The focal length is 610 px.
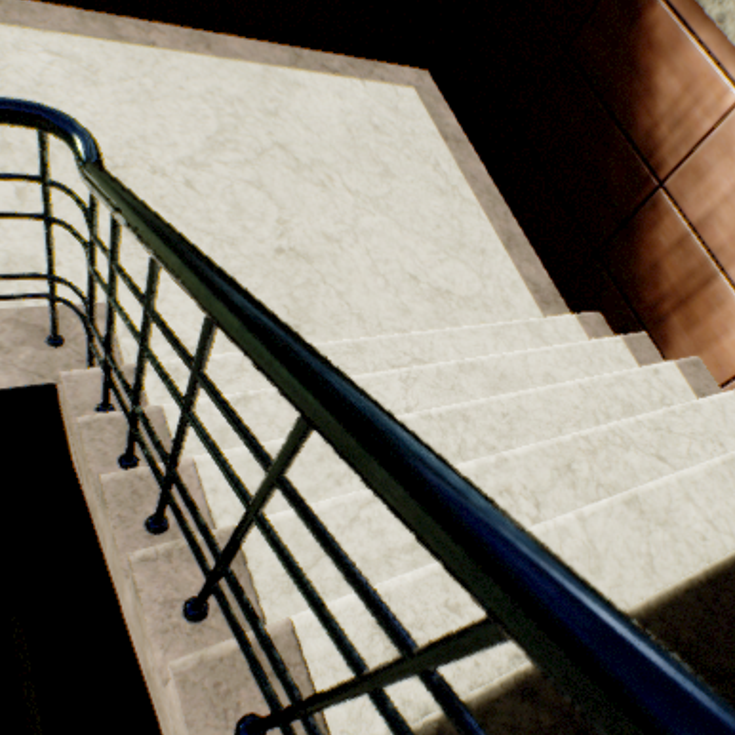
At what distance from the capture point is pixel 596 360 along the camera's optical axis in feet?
9.46

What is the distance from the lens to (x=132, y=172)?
2.94 m

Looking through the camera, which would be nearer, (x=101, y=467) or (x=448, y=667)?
(x=448, y=667)

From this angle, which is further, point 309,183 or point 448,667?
point 309,183

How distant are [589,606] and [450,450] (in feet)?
5.62

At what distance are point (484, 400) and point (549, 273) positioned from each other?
1783mm

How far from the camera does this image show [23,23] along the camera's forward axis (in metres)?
3.21

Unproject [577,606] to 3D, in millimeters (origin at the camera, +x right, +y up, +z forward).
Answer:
(126, -142, 344)

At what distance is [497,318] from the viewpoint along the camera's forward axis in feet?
10.9

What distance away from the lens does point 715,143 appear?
2.77 m

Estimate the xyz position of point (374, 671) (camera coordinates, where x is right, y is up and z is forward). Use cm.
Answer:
(1, -31, 60)

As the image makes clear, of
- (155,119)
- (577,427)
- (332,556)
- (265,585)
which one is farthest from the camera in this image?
(155,119)

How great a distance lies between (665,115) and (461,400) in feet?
5.96

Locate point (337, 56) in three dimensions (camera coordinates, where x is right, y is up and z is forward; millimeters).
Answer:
(-171, 2007, 4158)

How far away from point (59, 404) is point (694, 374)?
275 centimetres

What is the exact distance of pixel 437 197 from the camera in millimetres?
3727

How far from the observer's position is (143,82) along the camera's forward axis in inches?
130

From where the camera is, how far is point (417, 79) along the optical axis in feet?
14.4

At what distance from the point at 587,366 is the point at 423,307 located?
2.87ft

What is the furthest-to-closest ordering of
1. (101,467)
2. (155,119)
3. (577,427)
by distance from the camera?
(155,119) → (577,427) → (101,467)

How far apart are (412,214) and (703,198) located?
1509 millimetres

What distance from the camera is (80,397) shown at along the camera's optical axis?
6.79ft

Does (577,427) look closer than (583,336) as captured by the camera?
Yes
